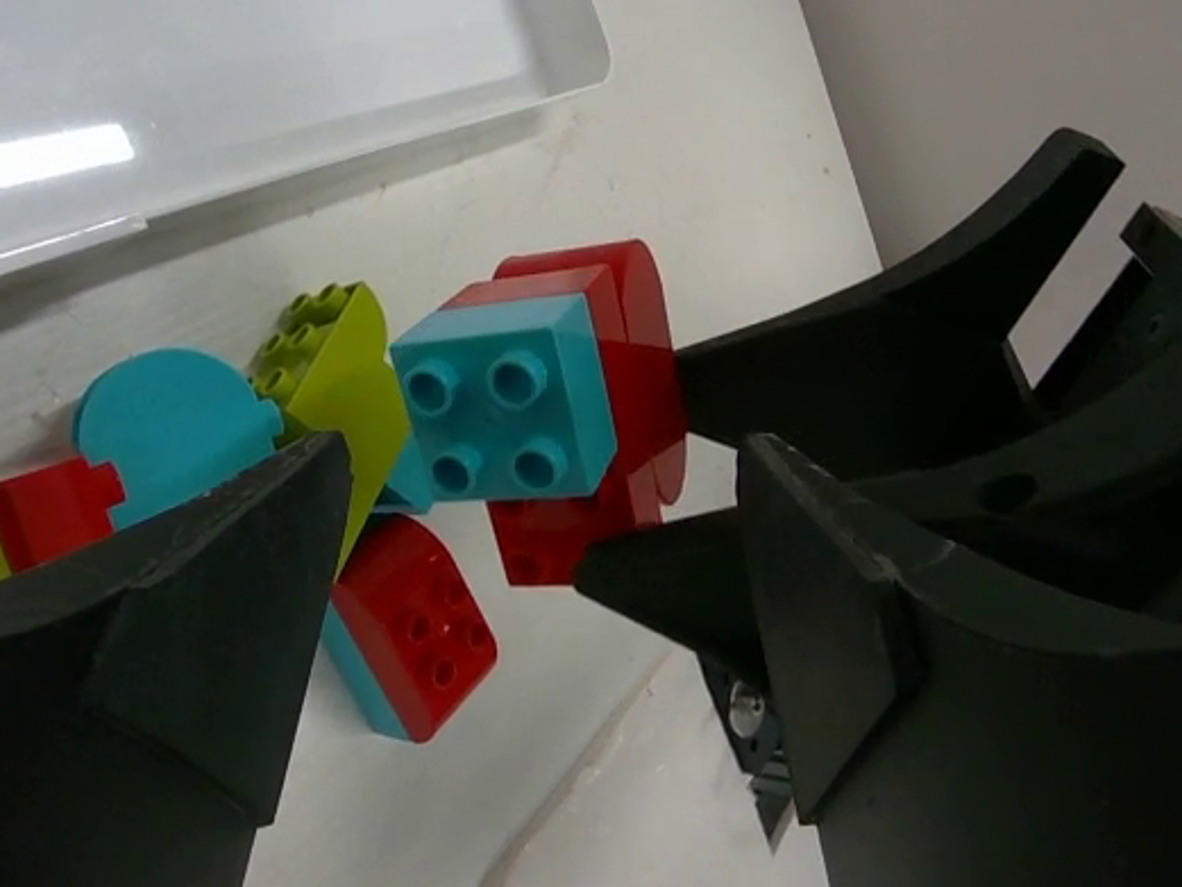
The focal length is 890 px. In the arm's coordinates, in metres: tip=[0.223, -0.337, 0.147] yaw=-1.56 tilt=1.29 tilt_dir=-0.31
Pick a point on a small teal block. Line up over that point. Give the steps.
Small teal block: at (504, 393)
Where the gripper would land: (551, 451)
Error right in the picture: about -0.008 m
Error up in the picture: about 0.009 m
Picture right, in the arm's axes = (cos(yaw), sin(yaw)) = (cos(-1.56), sin(-1.56)) = (0.011, -1.000)
Picture up, in the arm's axes = (-sin(yaw), cos(yaw)) = (1.000, 0.011)
Move = error right * picture right + error up * picture up = -0.008 * (0.011, -1.000) + 0.009 * (1.000, 0.011) = (0.009, 0.008) m
Goal = tip + move = (0.223, -0.337) + (0.009, 0.008) = (0.232, -0.329) m
Distance to move = sqrt(0.009^2 + 0.008^2) = 0.012 m
Lined up before moving (within 0.02 m)? 0.012 < 0.02, so yes
